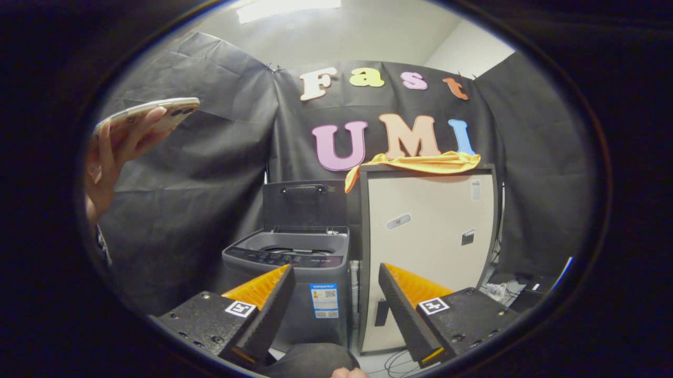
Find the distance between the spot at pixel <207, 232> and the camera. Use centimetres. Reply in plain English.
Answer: In camera coordinates, the spot at pixel <207, 232> has a depth of 50.9 cm.
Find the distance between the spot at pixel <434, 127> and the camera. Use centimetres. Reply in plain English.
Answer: In camera coordinates, the spot at pixel <434, 127> has a depth of 79.9 cm.
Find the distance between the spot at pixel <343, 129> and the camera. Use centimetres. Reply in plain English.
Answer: In camera coordinates, the spot at pixel <343, 129> has a depth of 87.1 cm.
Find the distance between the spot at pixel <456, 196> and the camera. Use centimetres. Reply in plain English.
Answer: In camera coordinates, the spot at pixel <456, 196> has a depth of 33.2 cm.
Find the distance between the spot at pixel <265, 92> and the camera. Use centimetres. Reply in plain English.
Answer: In camera coordinates, the spot at pixel <265, 92> has a depth of 79.9 cm.
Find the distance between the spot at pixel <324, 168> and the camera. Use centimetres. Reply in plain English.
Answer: In camera coordinates, the spot at pixel <324, 168> has a depth of 90.3 cm.
